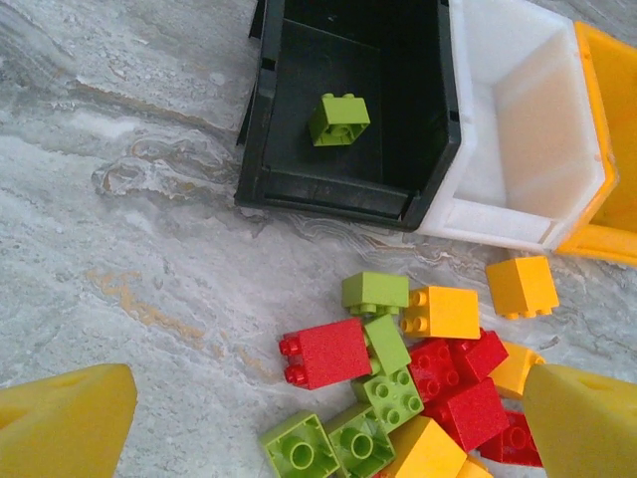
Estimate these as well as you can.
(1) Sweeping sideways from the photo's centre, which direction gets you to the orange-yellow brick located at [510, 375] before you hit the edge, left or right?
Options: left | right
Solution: right
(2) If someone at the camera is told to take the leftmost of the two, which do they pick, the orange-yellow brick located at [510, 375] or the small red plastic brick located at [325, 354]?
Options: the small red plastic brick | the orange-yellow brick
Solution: the small red plastic brick
